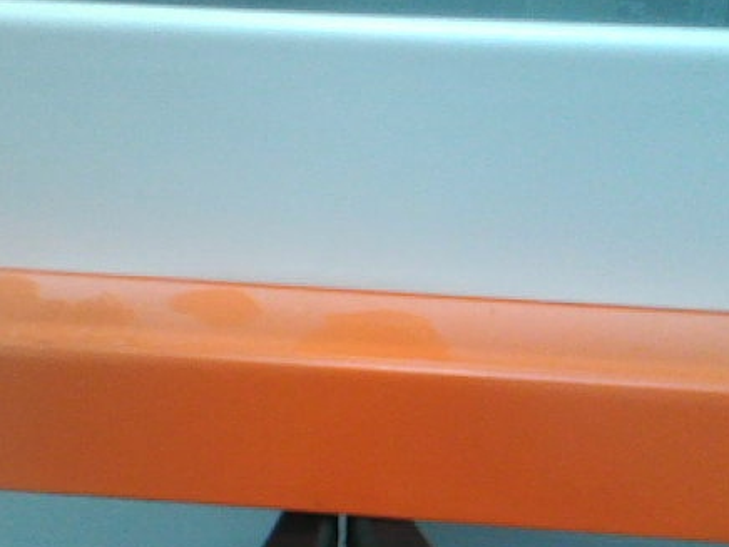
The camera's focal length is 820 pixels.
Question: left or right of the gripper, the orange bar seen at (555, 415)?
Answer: right

